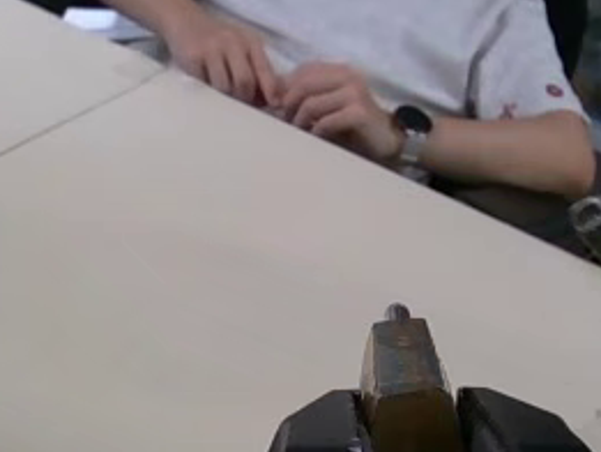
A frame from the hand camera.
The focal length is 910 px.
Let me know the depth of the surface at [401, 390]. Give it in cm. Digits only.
9.5
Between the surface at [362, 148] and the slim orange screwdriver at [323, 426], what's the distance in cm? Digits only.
Not visible.
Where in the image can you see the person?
[371, 1]
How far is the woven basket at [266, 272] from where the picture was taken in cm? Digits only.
No woven basket visible.
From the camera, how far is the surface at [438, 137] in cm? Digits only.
90.7
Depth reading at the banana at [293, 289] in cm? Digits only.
Not in this picture.
